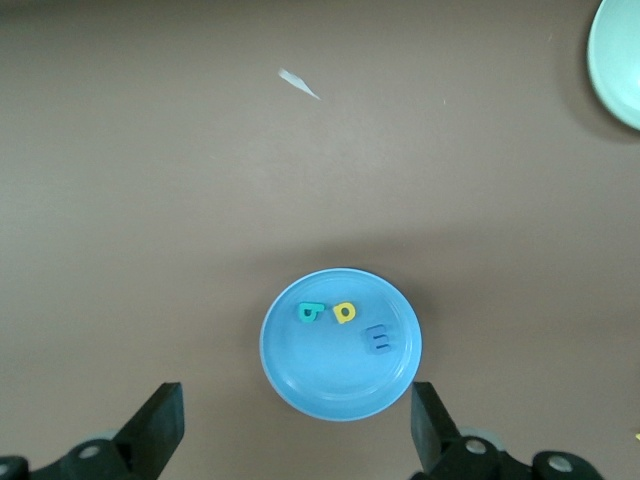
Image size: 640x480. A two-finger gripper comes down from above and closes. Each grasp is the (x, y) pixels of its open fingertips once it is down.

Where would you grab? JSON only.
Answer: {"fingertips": [[334, 296], [353, 325]]}

